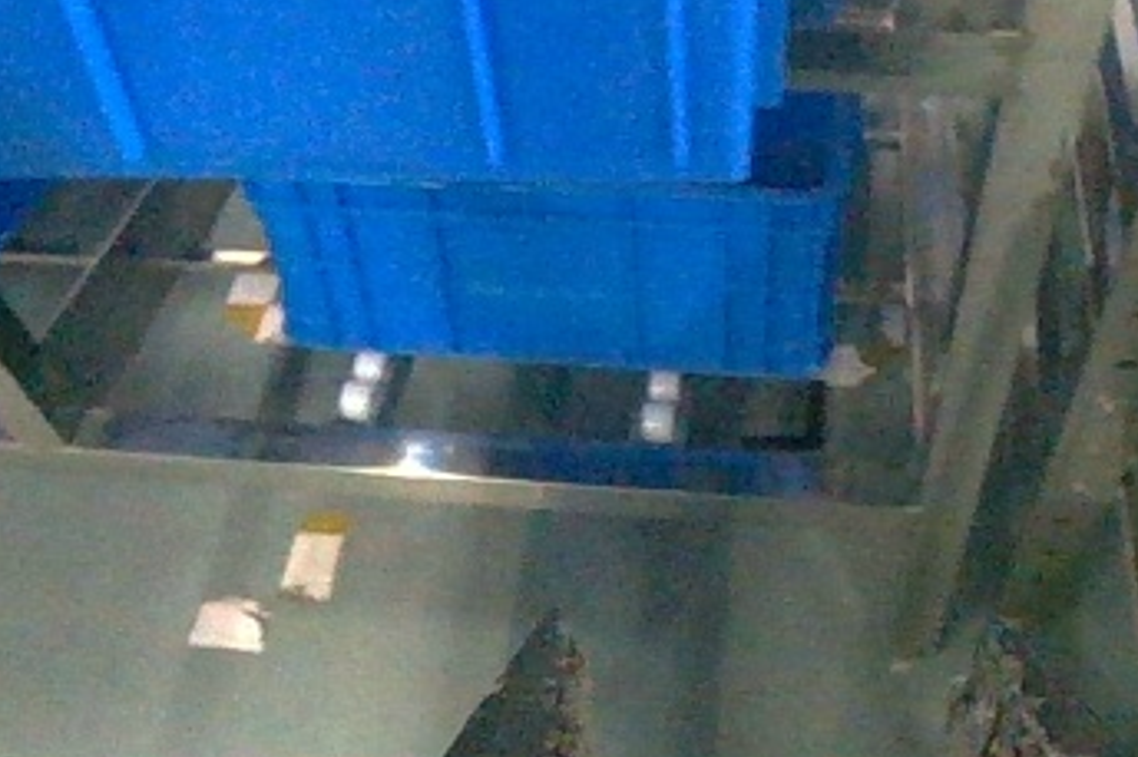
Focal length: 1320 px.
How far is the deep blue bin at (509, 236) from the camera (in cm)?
94.2
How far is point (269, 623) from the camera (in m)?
1.198
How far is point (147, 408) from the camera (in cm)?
133.9
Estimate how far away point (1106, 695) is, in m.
1.109
